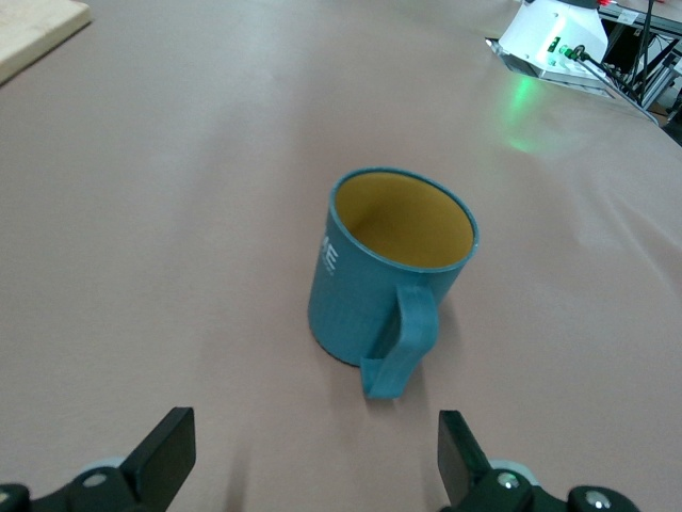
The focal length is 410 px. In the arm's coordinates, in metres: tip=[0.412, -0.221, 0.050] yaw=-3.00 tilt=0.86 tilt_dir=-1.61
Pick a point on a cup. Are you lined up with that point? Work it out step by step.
Cup: at (384, 271)
Going straight down, the gripper lands at: (301, 462)
Gap right in the image ~ 0.025 m
Gap up in the image ~ 0.060 m
Image right, in the arm's axes = (cos(yaw), sin(yaw)) = (cos(-3.00), sin(-3.00)) = (-0.990, -0.141)
Image up, in the arm's axes = (-sin(yaw), cos(yaw)) = (0.141, -0.990)
Move = gap right * image right + gap up * image up = 0.025 * (-0.990, -0.141) + 0.060 * (0.141, -0.990) = (-0.016, -0.063) m
Goal = tip + move = (0.412, -0.221) + (-0.016, -0.063) = (0.396, -0.284) m
Distance to move = sqrt((-0.016)**2 + (-0.063)**2) = 0.065 m
Lined up (within 0.02 m)? 0.065 >= 0.02, so no
